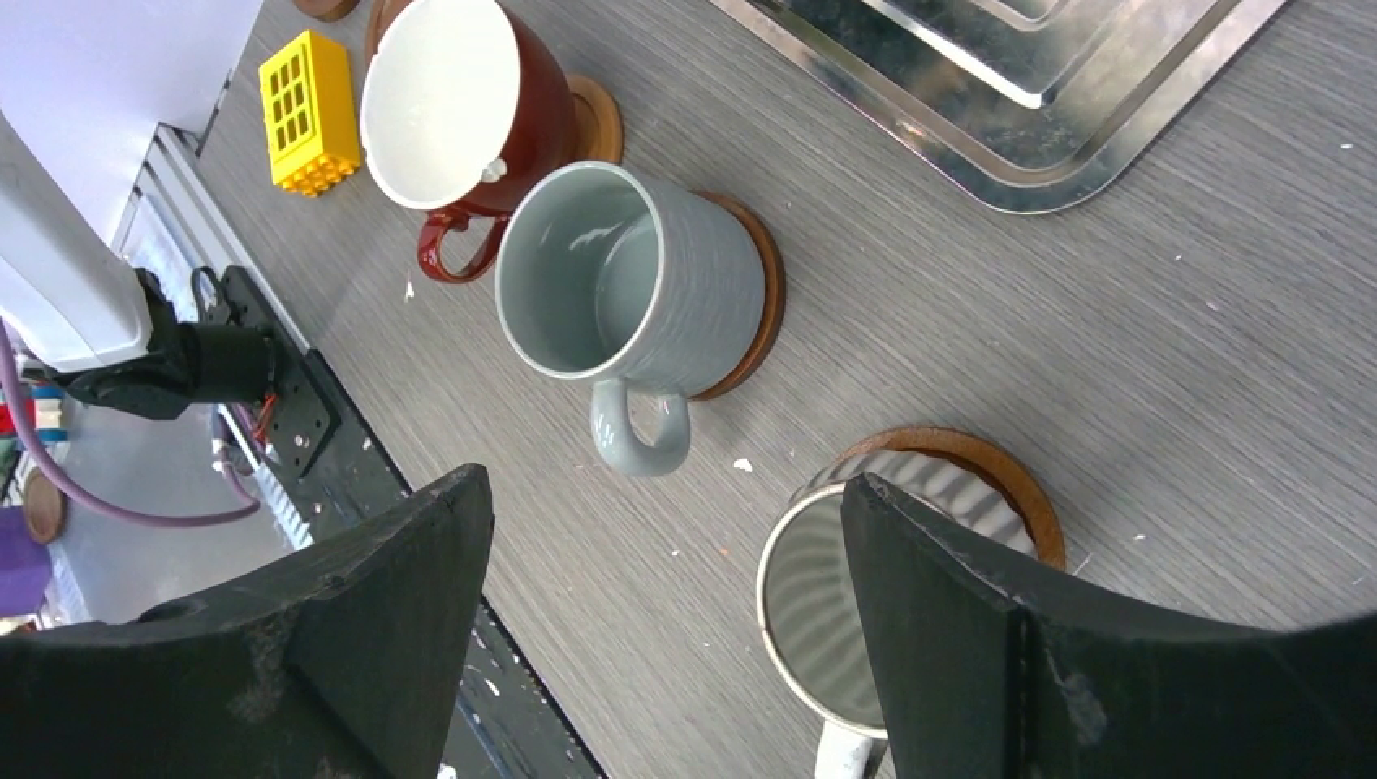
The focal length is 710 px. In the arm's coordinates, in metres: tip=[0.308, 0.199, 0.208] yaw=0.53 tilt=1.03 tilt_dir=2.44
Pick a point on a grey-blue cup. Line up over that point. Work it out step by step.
Grey-blue cup: pixel (629, 260)
Spot straight below the gripper: (882, 463)
Offset right in the image ≈ -0.130 m
Offset up in the image ≈ 0.108 m
Image right, in the arm's axes = (cos(yaw), sin(yaw)) = (cos(0.53), sin(0.53)) = (0.863, 0.506)
Image up, in the arm's axes = (-sin(yaw), cos(yaw)) = (-0.506, 0.863)
Move = offset right × image right + offset up × image up = -0.130 × (0.863, 0.506) + 0.108 × (-0.506, 0.863) = (-0.167, 0.027) m
New position = tip + move = (0.308, 0.199) + (-0.167, 0.027) = (0.141, 0.226) m
Length of the move = √((-0.167)² + 0.027²) = 0.169 m
Already lined up (within 0.02 m)? 0.169 ≥ 0.02, so no
